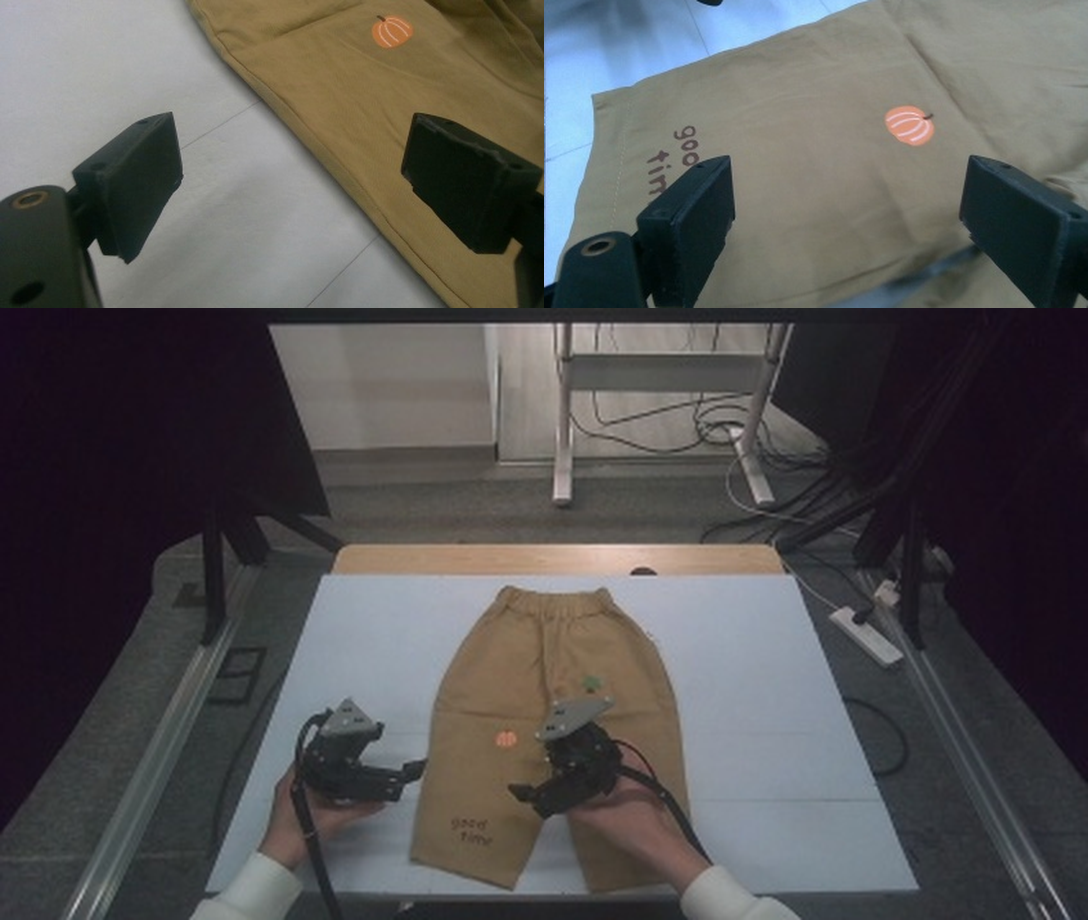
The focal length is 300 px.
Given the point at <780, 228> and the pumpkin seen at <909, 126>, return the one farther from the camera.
the pumpkin seen at <909, 126>
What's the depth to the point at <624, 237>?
6.4 cm
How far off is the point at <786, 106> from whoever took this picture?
18.1 cm
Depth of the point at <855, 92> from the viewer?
18.3 cm
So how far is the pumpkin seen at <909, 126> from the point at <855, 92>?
3.9 cm
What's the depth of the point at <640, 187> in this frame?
15.9 cm
